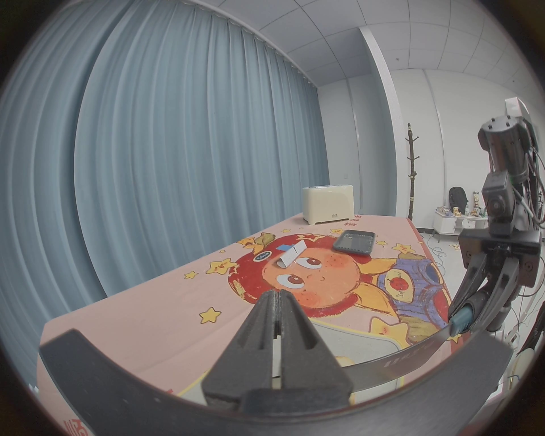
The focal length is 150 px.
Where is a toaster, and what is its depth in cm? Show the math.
Location: (324, 203)
Edges: (326, 186), (329, 221)
Apparent span = √((329 - 326)² + (221 - 186)²) = 35 px
Real span ≈ 15.1 cm
Distance from the camera = focal length × real span / apparent span = 150 × 15.1 / 35 = 64.7 cm
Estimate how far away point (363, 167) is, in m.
2.29
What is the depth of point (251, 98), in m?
1.12
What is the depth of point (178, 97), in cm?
65.7
